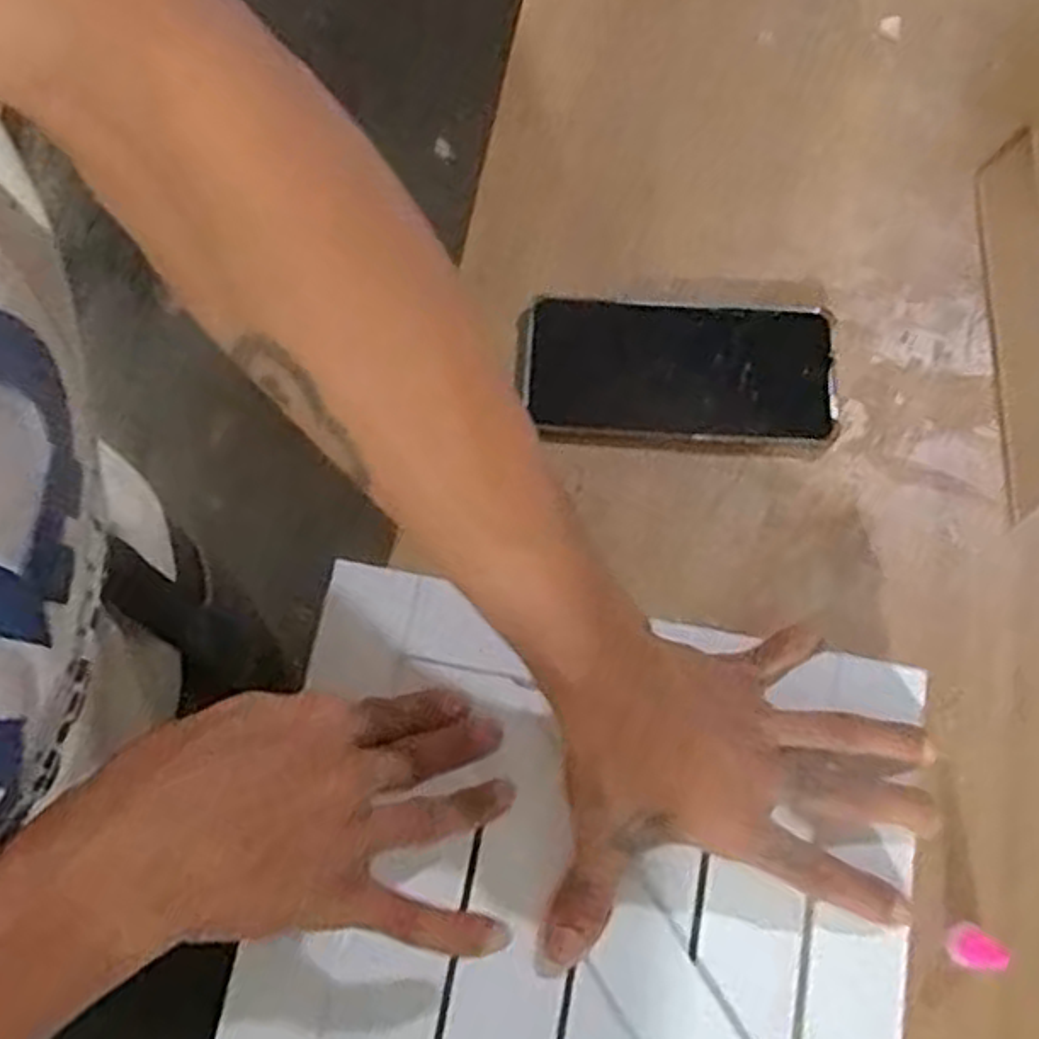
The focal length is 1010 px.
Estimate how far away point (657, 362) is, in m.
0.531
